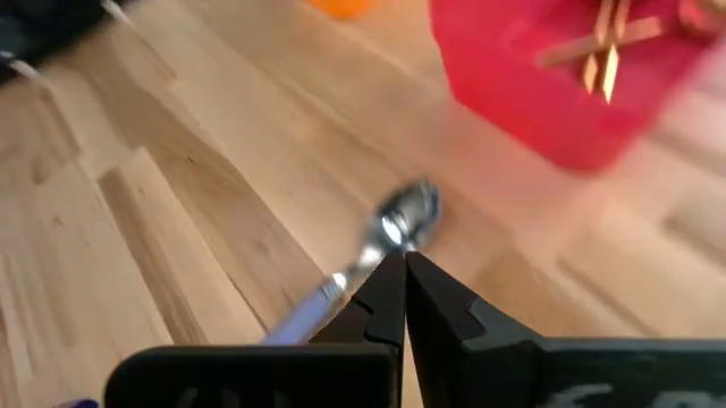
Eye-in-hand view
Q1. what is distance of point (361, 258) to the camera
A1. About 20.5 centimetres

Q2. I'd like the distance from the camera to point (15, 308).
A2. About 24.3 centimetres

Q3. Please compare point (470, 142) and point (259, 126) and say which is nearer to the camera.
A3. Point (470, 142)

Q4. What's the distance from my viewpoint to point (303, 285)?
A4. About 20.7 centimetres

